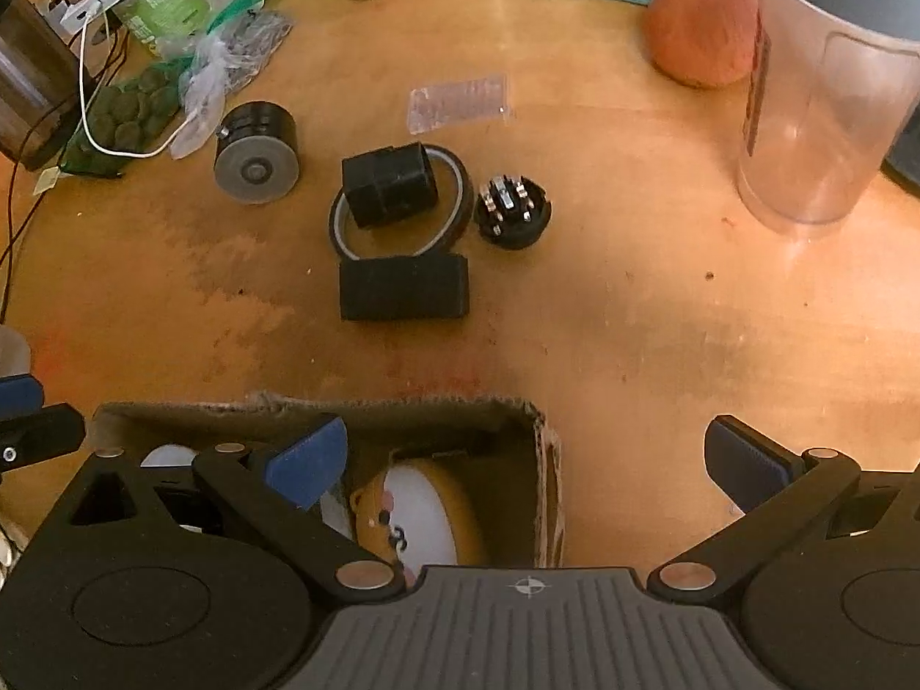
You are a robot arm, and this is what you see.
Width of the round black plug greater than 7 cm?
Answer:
Nope.
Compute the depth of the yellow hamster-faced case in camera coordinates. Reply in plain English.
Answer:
Depth: 20.1 cm.
